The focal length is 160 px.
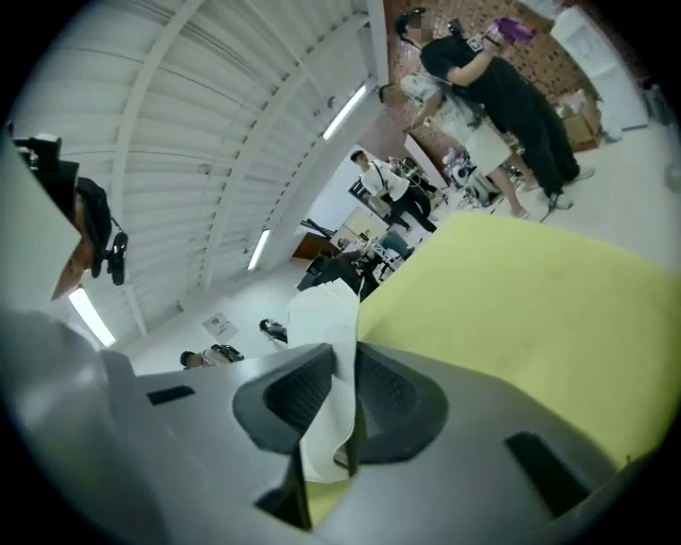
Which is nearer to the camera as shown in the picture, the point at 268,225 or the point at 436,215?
the point at 436,215

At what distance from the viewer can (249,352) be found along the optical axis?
2780 millimetres

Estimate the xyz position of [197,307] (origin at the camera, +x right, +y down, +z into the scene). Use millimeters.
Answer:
(-2998, 784, 2642)

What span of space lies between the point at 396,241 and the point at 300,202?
2696mm

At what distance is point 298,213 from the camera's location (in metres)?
4.16

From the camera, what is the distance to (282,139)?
214.9 centimetres

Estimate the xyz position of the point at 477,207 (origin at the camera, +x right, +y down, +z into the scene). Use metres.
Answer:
(1.735, -0.800, 1.626)

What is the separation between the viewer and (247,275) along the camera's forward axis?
4214mm

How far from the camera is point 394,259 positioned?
269.3 cm

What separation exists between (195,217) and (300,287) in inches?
96.92

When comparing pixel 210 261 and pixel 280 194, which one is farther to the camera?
pixel 280 194

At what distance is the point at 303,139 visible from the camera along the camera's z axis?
2.52m

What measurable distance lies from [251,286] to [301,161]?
3.36 meters

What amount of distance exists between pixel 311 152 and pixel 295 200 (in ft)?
4.16

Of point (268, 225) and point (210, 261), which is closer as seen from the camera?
point (210, 261)

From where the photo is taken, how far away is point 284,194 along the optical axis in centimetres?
341.5

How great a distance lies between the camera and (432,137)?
272.0 cm

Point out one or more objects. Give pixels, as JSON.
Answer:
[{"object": "mat", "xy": [533, 308]}]
